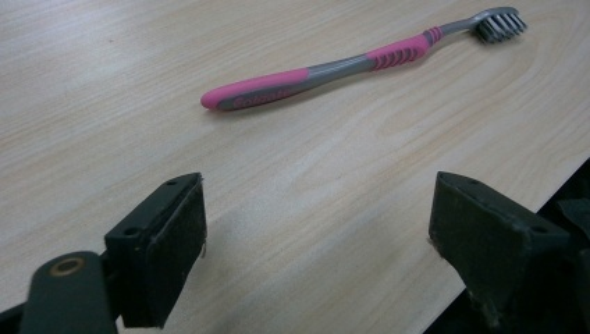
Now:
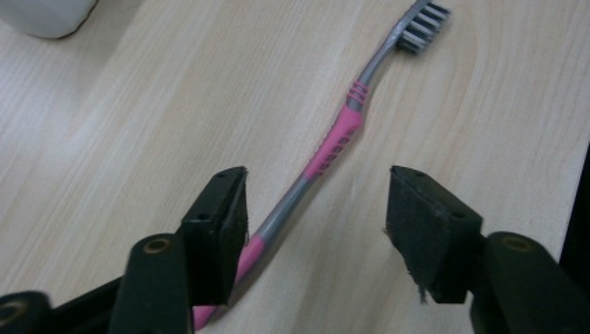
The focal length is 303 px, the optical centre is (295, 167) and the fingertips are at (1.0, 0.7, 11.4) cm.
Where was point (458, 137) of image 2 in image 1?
[491, 105]
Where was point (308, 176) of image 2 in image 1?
[369, 57]
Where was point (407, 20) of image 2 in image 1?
[493, 12]
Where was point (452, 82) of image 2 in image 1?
[504, 73]
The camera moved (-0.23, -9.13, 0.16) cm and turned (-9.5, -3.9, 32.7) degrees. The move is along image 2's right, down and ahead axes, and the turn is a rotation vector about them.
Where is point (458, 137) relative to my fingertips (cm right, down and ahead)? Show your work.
Match in image 1: (491, 105)
Lens distortion: small
Corrected for the turn = (491, 105) rotated by (9.5, 3.9, -32.7) degrees = (449, -69)
Shift in y = -69 - 137 = -206 px
Pixels from centre = -69 - 167 = -236 px
Depth = (focal length × move down - pixels from centre × move ahead) / shift = (303 × (-9.13) - (-236) × 0.16) / (-206) = (-2766.39 - (-37.76)) / (-206) = -2728.63 / (-206) = 13.2 cm
Right of the camera = (x - centre x) × depth / focal length = (458 - 295) × 13.2 / 303 = 7.1 cm
Down from the camera = (y - centre y) × depth / focal length = (137 - 167) × 13.2 / 303 = -1.3 cm
From the fingertips = (right, down, depth) - fingertips = (7.1, -1.3, 13.2) - (1.0, 0.7, 11.4) = (6.1, -2.0, 1.8) cm
Between the fingers? no
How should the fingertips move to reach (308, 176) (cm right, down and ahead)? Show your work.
Match in image 1: (369, 57)
Lens distortion: small
Corrected for the turn = (369, 57) rotated by (9.5, 3.9, -32.7) degrees = (304, -35)
Shift in y = -35 - 176 = -211 px
Pixels from centre = -35 - 167 = -202 px
Depth = (focal length × move down - pixels from centre × move ahead) / shift = (303 × (-9.13) - (-202) × 0.16) / (-211) = (-2766.39 - (-32.32)) / (-211) = -2734.07 / (-211) = 13.0 cm
Right of the camera = (x - centre x) × depth / focal length = (308 - 295) × 13.0 / 303 = 0.6 cm
Down from the camera = (y - centre y) × depth / focal length = (176 - 167) × 13.0 / 303 = 0.4 cm
From the fingertips = (right, down, depth) - fingertips = (0.6, 0.4, 13.0) - (1.0, 0.7, 11.4) = (-0.4, -0.3, 1.6) cm
Between the fingers? no
